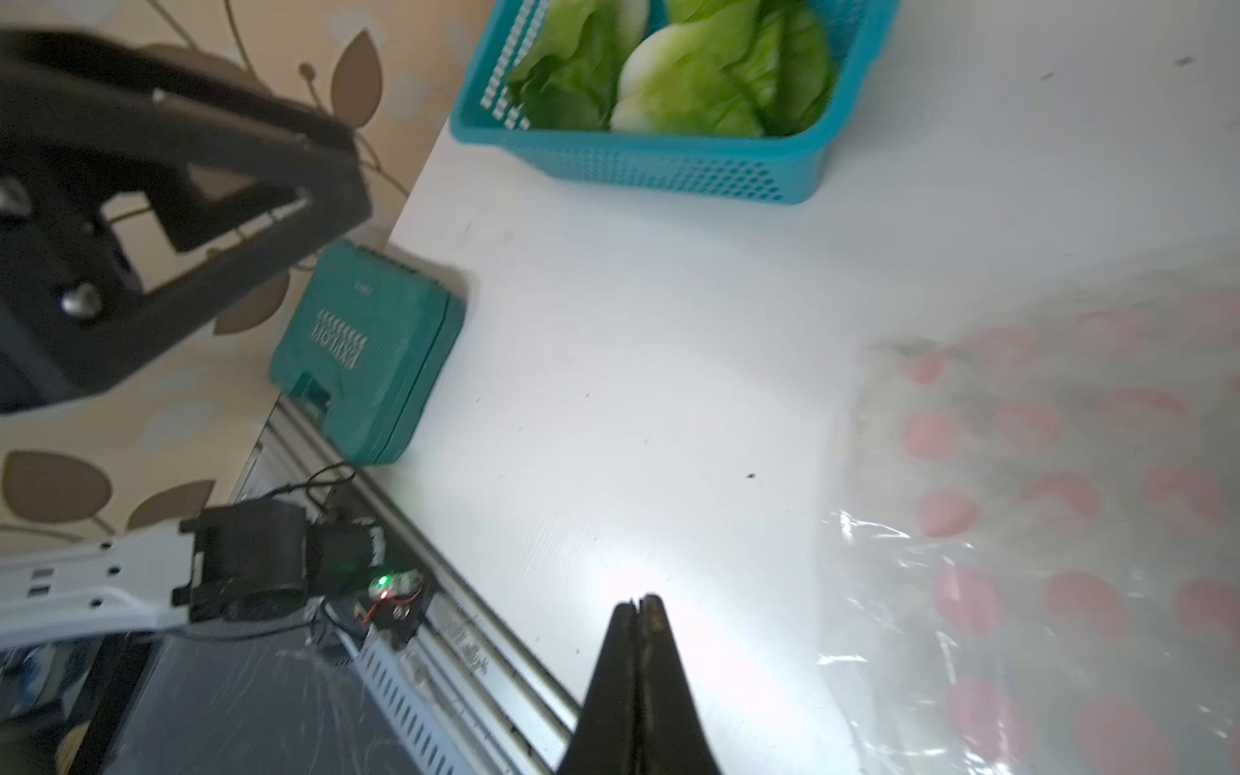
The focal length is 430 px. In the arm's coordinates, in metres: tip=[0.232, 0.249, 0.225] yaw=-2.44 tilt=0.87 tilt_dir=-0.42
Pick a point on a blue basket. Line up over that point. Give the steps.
Blue basket: at (768, 168)
Spot straight below the gripper: (785, 559)
Gap right in the image ≈ 0.020 m (as if seen from straight overhead; perspective puts the point's pixel left of the landing spot)
Gap up in the image ≈ 0.231 m
Image right, in the arm's axes = (cos(yaw), sin(yaw)) = (cos(-2.44), sin(-2.44)) = (-0.764, -0.645)
Image up, in the arm's axes = (-sin(yaw), cos(yaw)) = (0.645, -0.764)
Move = gap right · image right + gap up · image up = 0.020 · (-0.764, -0.645) + 0.231 · (0.645, -0.764) = (0.134, -0.189) m
New position = tip + move = (0.232, 0.249) + (0.134, -0.189) = (0.366, 0.060) m
Length of the move = √(0.134² + (-0.189)²) = 0.232 m
Lined up to begin with (within 0.02 m)? 0.232 ≥ 0.02, so no
